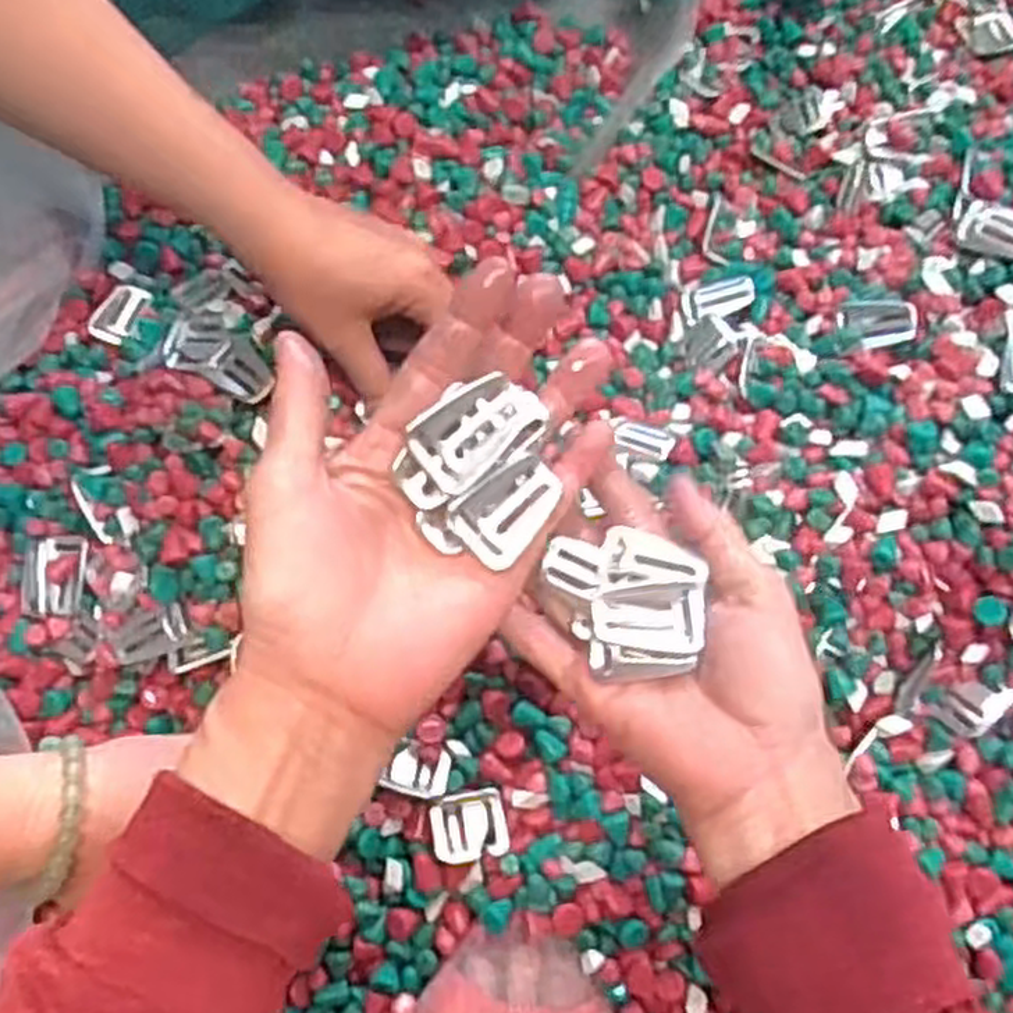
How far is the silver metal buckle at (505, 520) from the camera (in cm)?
32.9
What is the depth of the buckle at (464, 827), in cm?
47.5
